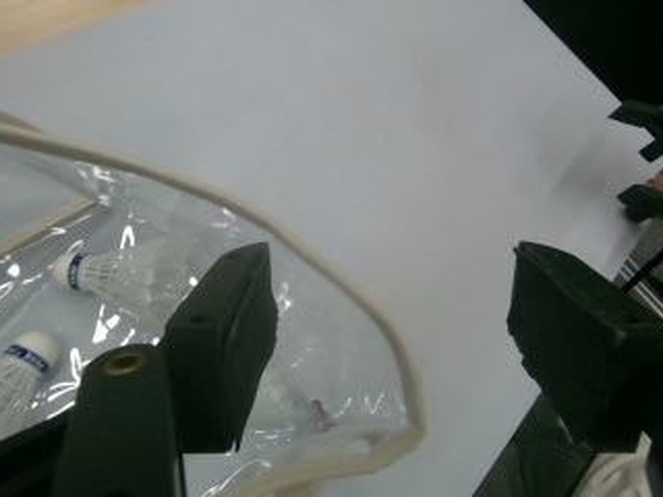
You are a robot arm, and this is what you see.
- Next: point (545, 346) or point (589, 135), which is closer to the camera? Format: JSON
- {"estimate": "point (545, 346)"}
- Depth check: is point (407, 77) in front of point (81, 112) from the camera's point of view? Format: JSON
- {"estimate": false}
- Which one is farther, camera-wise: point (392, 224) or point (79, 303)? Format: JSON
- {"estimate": "point (392, 224)"}
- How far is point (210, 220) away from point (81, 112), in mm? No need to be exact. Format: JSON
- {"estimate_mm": 130}
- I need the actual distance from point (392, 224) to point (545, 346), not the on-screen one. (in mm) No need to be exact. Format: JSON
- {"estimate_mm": 327}
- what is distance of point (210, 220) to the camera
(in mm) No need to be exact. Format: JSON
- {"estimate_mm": 358}
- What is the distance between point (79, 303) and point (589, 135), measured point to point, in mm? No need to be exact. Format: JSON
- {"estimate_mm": 563}
